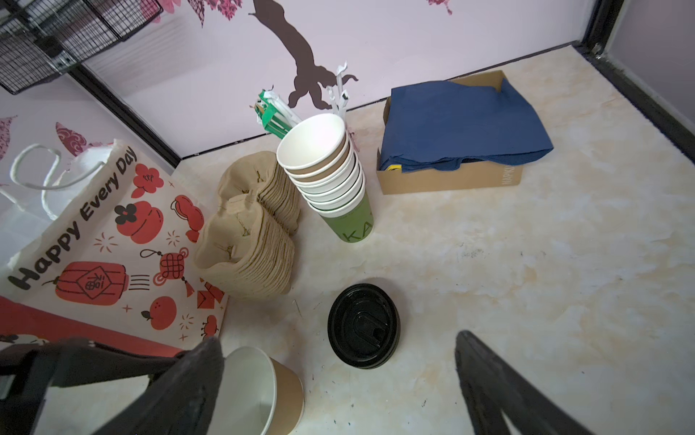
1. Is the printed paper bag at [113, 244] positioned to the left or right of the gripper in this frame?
The answer is left.
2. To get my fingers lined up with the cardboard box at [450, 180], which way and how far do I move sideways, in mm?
For the cardboard box at [450, 180]: 171 mm to the right.
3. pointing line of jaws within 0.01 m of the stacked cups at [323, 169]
No.
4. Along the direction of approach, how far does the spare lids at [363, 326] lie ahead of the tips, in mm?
It's 155 mm.
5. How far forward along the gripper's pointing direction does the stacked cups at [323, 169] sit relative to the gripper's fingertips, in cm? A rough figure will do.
Estimated 20 cm.
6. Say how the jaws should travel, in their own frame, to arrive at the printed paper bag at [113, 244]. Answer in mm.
The fingertips will meet the printed paper bag at [113, 244] after a gripper-frame move of 278 mm to the left, 81 mm down and 184 mm forward.
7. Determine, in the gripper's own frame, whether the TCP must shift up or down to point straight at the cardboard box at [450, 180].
To aim directly at the cardboard box at [450, 180], the end effector must shift, in its own frame, down.
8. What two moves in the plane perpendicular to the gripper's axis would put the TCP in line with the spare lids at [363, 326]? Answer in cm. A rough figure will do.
The in-plane displacement from the gripper axis to the spare lids at [363, 326] amounts to 3 cm to the right and 18 cm down.
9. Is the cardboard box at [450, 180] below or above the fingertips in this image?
The cardboard box at [450, 180] appears above the fingertips in the image.
